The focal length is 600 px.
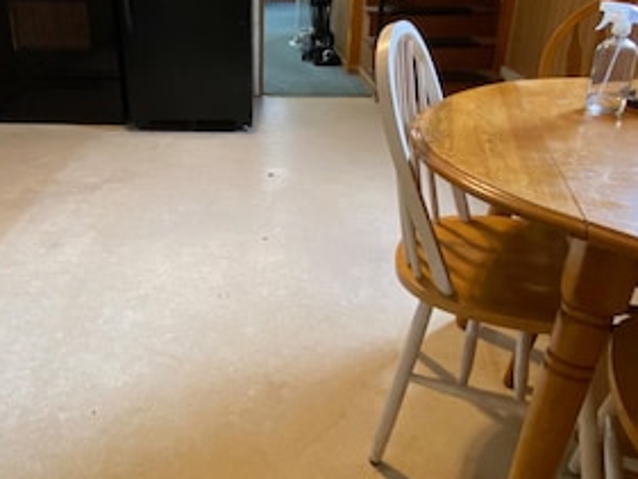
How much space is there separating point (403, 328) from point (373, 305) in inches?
5.4

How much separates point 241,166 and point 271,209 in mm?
516

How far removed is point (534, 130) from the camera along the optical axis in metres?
1.13

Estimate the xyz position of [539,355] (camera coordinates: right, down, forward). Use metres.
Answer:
(0.60, 0.31, 1.80)

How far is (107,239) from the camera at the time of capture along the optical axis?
2250 millimetres

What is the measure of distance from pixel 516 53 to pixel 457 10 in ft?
1.81

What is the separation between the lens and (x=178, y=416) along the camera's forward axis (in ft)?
4.94

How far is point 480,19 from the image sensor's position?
4.33m

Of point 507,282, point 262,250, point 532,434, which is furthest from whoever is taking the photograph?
point 262,250

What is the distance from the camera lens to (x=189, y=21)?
3111mm

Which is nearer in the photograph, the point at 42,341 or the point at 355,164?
the point at 42,341

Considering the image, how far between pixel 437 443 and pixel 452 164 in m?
0.80

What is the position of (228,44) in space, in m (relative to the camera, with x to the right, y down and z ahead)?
(-0.51, -1.08, 3.18)

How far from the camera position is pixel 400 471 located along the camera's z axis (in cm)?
142

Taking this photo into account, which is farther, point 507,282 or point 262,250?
point 262,250

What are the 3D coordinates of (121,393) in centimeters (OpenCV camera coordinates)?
(-51, 39, 156)

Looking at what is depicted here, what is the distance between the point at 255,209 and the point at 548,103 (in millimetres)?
1446

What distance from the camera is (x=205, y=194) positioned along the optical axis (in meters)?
2.65

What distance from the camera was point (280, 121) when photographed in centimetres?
364

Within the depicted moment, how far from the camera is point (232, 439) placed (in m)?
1.46

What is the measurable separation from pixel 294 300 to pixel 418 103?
81 centimetres

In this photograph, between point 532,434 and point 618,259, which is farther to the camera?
point 532,434

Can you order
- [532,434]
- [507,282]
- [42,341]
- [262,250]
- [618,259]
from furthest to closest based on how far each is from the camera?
1. [262,250]
2. [42,341]
3. [507,282]
4. [532,434]
5. [618,259]
